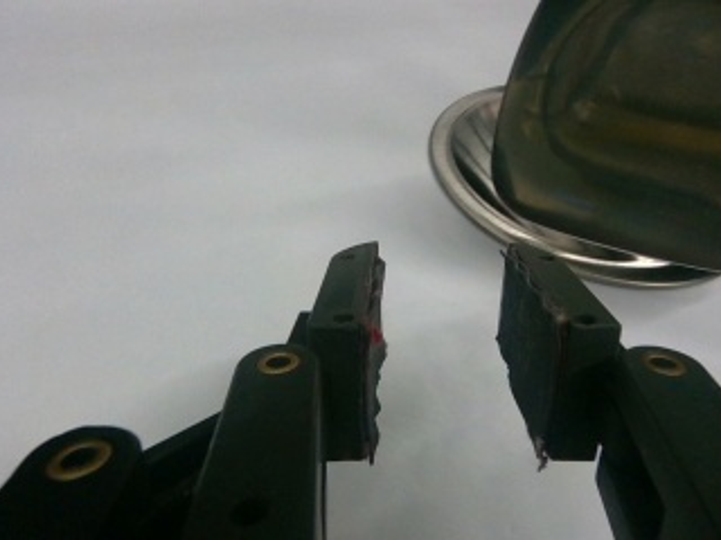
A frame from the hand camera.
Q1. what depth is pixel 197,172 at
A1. About 205 mm from the camera.

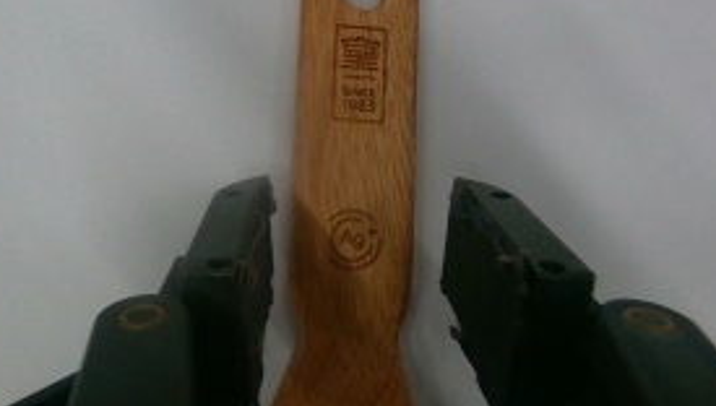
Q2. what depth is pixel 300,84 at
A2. About 114 mm from the camera.

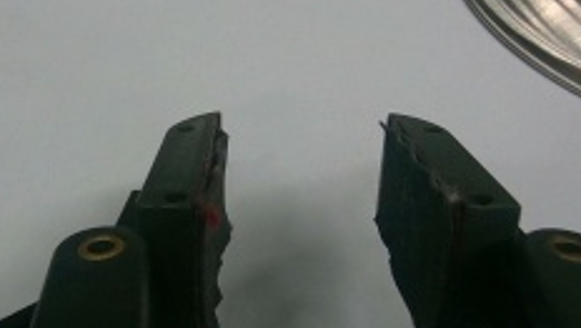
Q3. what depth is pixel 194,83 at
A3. About 154 mm from the camera.

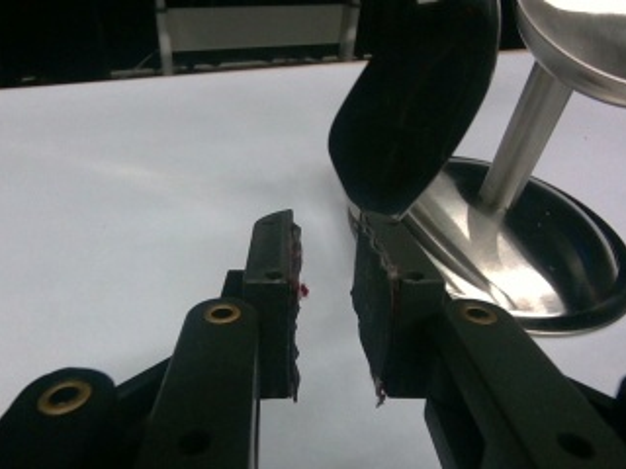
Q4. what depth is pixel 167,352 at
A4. About 158 mm from the camera.

